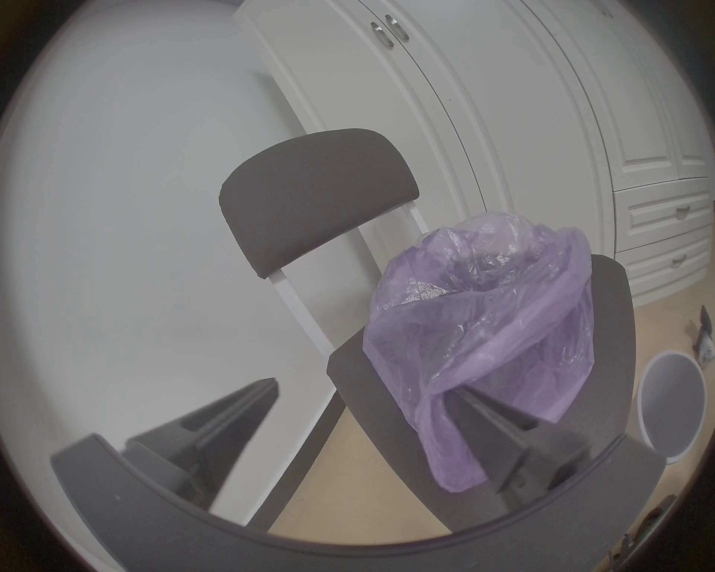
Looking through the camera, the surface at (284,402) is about fifty-four centimetres away.
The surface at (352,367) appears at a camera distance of twenty-seven centimetres.
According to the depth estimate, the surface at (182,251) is forty centimetres from the camera.
